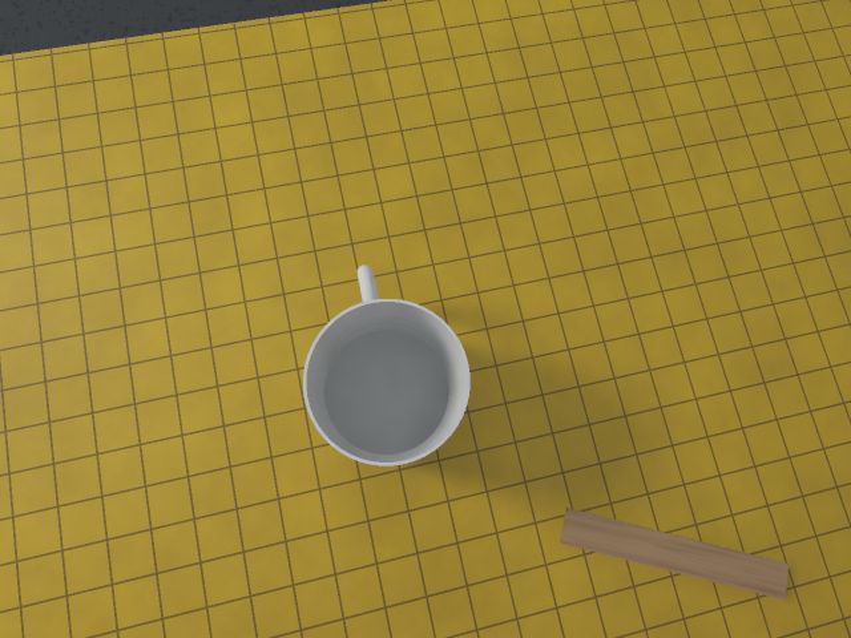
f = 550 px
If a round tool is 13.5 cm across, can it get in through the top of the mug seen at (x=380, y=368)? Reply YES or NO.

NO

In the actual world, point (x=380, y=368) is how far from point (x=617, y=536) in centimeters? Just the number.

21.0

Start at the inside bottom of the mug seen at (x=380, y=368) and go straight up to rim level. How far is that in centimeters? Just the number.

9.2

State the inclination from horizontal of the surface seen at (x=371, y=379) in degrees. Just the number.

0

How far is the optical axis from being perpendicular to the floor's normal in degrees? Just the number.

78

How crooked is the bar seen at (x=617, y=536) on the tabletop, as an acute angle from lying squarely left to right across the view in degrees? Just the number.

14

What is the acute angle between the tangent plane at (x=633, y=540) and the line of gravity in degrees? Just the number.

90

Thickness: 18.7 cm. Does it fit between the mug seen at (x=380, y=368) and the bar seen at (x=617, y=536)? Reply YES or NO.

NO

